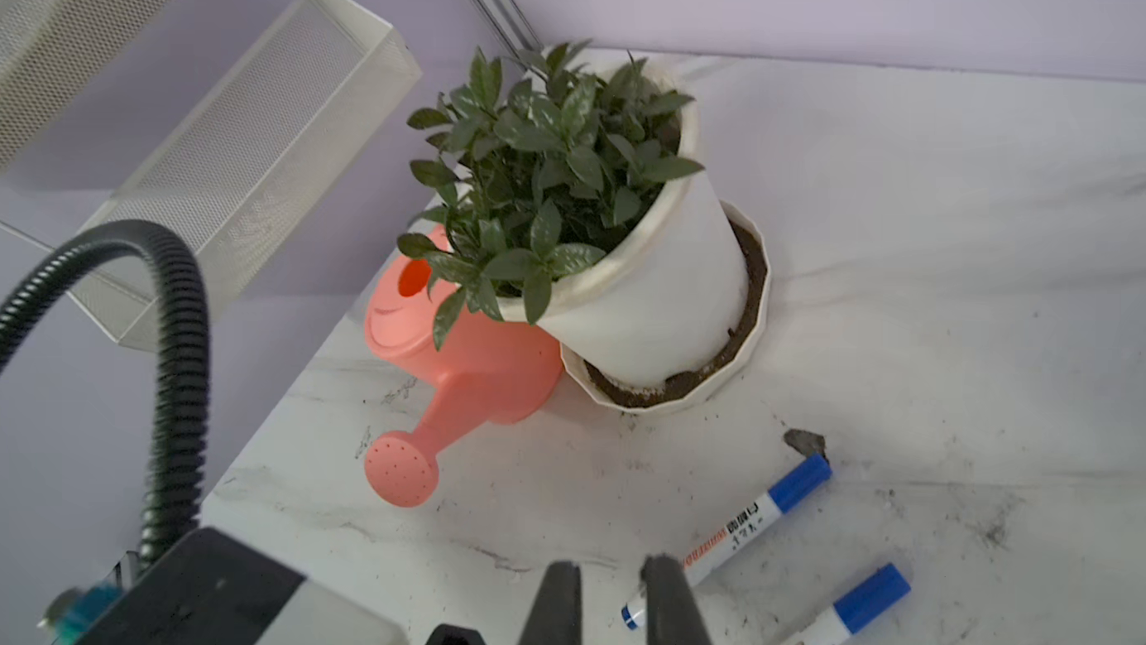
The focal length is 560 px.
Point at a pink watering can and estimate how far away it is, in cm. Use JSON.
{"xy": [494, 372], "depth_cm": 38.7}
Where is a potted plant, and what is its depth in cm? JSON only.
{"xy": [670, 299], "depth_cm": 30.8}
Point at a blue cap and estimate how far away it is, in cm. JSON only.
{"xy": [885, 585], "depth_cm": 25.6}
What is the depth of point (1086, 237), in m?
0.30
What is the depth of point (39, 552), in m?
0.56
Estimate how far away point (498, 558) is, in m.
0.38
